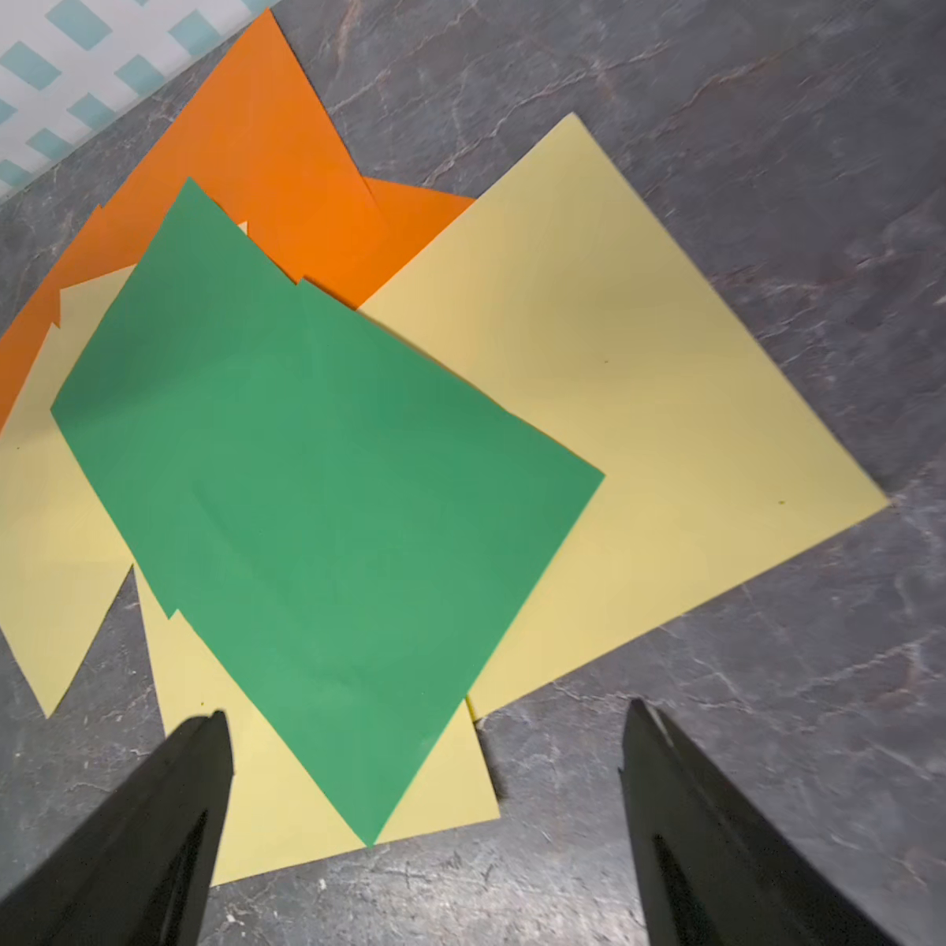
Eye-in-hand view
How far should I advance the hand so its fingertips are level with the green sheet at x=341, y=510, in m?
0.168 m along the approach axis.
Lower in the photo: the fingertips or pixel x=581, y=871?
Pixel x=581, y=871 is lower in the photo.
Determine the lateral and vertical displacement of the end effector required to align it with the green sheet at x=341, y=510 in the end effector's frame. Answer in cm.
You'd move 4.0 cm to the left and 5.4 cm down.
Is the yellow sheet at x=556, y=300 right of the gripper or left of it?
Right!
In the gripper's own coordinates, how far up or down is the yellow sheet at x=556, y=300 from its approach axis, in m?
The gripper should go 0.042 m up.
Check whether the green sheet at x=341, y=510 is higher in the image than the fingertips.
Yes.
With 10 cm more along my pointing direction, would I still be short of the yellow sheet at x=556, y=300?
yes
